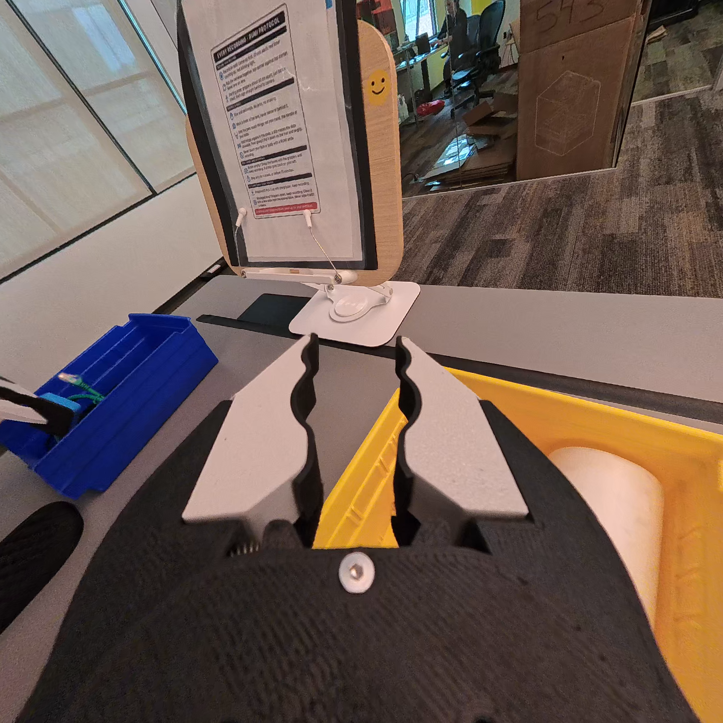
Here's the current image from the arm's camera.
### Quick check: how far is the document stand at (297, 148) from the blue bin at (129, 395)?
41.8 cm

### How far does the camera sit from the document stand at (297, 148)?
34.4 cm

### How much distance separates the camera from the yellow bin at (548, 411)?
23.9 cm

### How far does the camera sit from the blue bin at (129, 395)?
45.7 cm

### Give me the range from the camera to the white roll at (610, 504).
19.8 cm

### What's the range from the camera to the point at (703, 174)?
164.4 cm

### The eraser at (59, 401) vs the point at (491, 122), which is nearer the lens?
the eraser at (59, 401)

